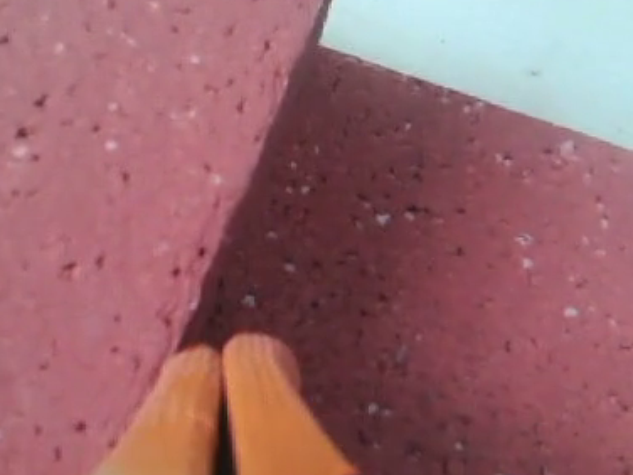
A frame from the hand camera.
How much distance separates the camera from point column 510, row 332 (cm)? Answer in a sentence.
Seen from the camera, point column 510, row 332 lies at a depth of 17.6 cm.
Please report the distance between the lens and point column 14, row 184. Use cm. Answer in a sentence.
Seen from the camera, point column 14, row 184 lies at a depth of 11.9 cm.
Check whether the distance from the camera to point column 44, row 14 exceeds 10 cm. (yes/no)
yes
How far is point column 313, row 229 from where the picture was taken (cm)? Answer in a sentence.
Point column 313, row 229 appears at a camera distance of 17.4 cm.
